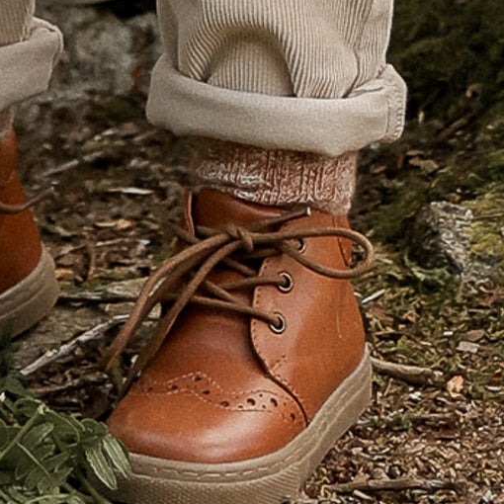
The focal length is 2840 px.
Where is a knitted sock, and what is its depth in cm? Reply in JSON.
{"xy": [278, 176], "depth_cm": 103.3}
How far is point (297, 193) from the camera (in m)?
1.035
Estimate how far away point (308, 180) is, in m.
1.035
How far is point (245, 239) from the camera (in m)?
1.022
